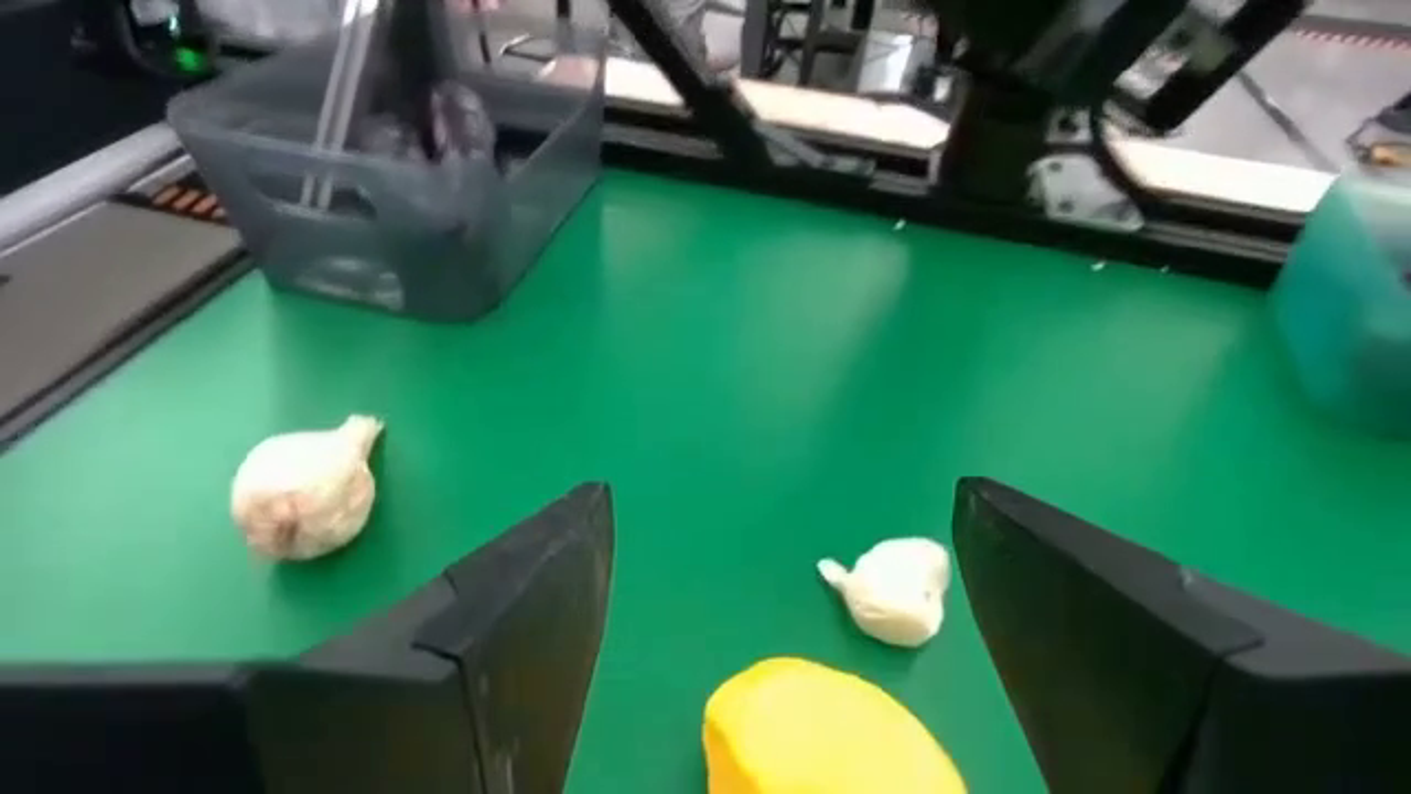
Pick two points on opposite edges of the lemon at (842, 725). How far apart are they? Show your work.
Physical span ≈ 5.6 cm
Edge pixels: (702, 725), (922, 725)
Apparent span = 922 - 702 = 220 px
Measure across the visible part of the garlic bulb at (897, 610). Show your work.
Physical span ≈ 3.4 cm
Edge pixels: (878, 544), (909, 647)
Apparent span = √((909 - 878)² + (647 - 544)²) = 108 px
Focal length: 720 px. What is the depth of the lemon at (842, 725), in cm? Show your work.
Depth = focal length · physical span / apparent span = 720 · 5.6 / 220 = 18.3 cm
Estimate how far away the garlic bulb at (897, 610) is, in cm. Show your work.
Depth = focal length · physical span / apparent span = 720 · 3.4 / 108 = 22.7 cm
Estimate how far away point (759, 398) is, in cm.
32.2
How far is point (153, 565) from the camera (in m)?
0.245
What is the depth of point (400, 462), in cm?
28.2
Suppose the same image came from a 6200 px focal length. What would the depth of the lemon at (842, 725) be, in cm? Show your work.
Depth = focal length · physical span / apparent span = 6200 · 5.6 / 220 = 157.8 cm
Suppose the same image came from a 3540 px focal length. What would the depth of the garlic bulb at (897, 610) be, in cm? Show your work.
Depth = focal length · physical span / apparent span = 3540 · 3.4 / 108 = 111.4 cm
